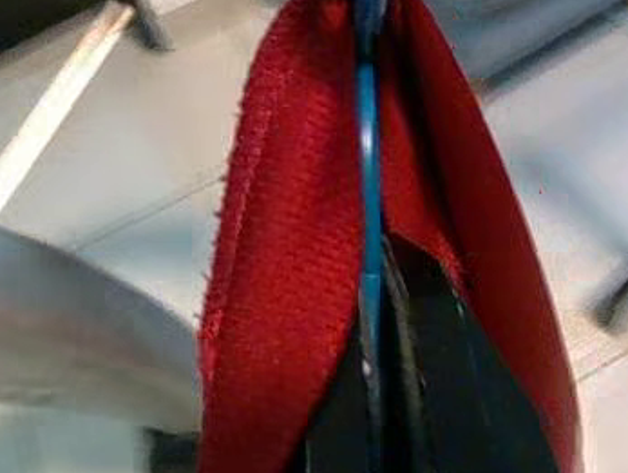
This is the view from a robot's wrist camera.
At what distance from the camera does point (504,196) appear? 12.2 cm
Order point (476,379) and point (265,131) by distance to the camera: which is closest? Point (476,379)
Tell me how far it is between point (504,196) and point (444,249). 1.4 cm
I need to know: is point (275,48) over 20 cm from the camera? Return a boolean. False
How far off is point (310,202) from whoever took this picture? 9.2 cm
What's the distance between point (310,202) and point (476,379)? 3.0 cm
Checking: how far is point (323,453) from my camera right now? 6.9 cm
